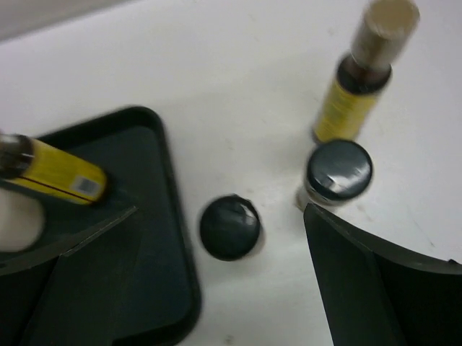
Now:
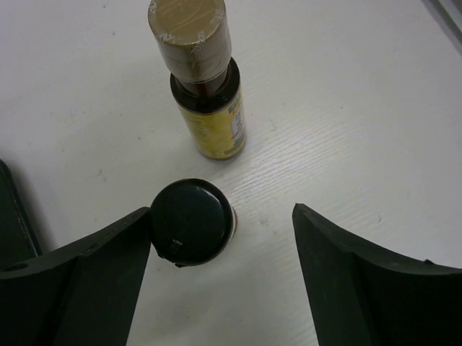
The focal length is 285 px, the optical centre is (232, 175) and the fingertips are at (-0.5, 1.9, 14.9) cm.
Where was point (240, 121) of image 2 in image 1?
[367, 113]
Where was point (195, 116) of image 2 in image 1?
[346, 95]
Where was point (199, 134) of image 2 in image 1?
[335, 115]
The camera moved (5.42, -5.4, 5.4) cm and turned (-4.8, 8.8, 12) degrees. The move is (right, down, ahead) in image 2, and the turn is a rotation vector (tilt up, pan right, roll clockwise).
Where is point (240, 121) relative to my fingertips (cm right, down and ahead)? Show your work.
Same point in image 1: (367, 113)
Lens distortion: small
Without the rotation = (367, 113) rotated by (4.8, -8.8, -12) degrees = (302, 70)
Shift in x = 302 - 240 = 62 px
Pixels from centre = 302 - 232 = 70 px
Depth = (focal length × move right - pixels from centre × move ahead) / shift = (285 × 5.42 - 70 × 5.4) / 62 = (1544.7 - 378) / 62 = 1166.7 / 62 = 18.8 cm
Right of the camera = (x - centre x) × depth / focal length = (240 - 232) × 18.8 / 285 = 0.5 cm
Down from the camera = (y - centre y) × depth / focal length = (121 - 175) × 18.8 / 285 = -3.6 cm
Offset = (right, down, depth) - fingertips = (0.5, -3.6, 18.8) - (-0.5, 1.9, 14.9) = (1.0, -5.5, 3.9) cm
Would closing now pinch that exact spot? no
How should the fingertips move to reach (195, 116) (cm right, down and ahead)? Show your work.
Same point in image 1: (346, 95)
Lens distortion: small
Without the rotation = (346, 95) rotated by (4.8, -8.8, -12) degrees = (280, 55)
Shift in x = 280 - 195 = 85 px
Pixels from centre = 280 - 232 = 48 px
Depth = (focal length × move right - pixels from centre × move ahead) / shift = (285 × 5.42 - 48 × 5.4) / 85 = (1544.7 - 259.2) / 85 = 1285.5 / 85 = 15.1 cm
Right of the camera = (x - centre x) × depth / focal length = (195 - 232) × 15.1 / 285 = -2.0 cm
Down from the camera = (y - centre y) × depth / focal length = (116 - 175) × 15.1 / 285 = -3.1 cm
Offset = (right, down, depth) - fingertips = (-2.0, -3.1, 15.1) - (-0.5, 1.9, 14.9) = (-1.5, -5.0, 0.2) cm
Would closing now pinch that exact spot? no
